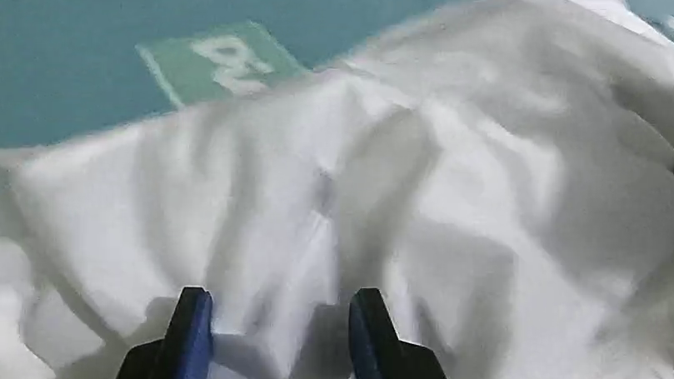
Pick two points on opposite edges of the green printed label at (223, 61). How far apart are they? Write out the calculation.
Real size ≈ 5.4 cm
Opposite edges: (153, 78), (285, 48)
Apparent size = √((285 − 153)² + (78 − 48)²) = 135 px
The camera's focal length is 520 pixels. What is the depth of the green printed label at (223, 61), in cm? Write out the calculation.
Depth = focal length × real size / apparent size = 520 × 5.4 / 135 = 20.8 cm
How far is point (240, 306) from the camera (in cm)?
11.7
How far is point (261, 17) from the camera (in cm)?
22.1
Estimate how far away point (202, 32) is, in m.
0.21
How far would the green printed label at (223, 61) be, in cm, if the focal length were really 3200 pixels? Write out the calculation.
Depth = focal length × real size / apparent size = 3200 × 5.4 / 135 = 128.0 cm
